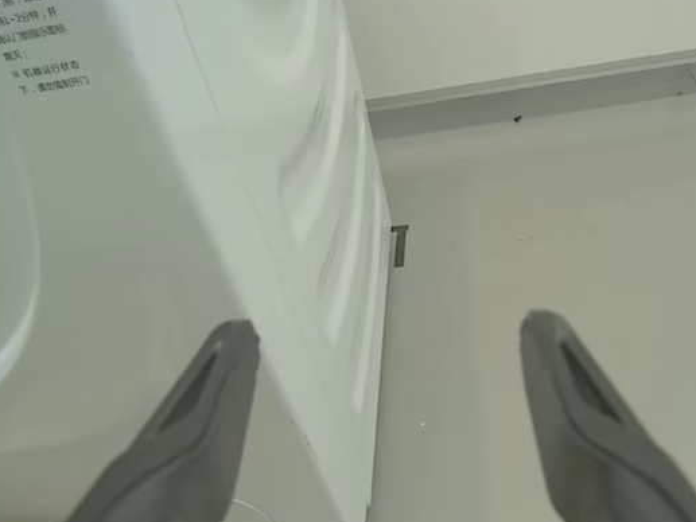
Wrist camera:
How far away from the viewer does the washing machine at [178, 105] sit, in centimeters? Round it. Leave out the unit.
28
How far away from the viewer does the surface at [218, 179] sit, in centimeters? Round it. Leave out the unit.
32
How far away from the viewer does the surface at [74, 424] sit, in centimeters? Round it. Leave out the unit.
42
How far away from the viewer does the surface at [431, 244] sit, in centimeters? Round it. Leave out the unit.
82
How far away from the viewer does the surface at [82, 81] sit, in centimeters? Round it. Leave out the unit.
26
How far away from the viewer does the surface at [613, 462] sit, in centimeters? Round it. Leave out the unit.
8
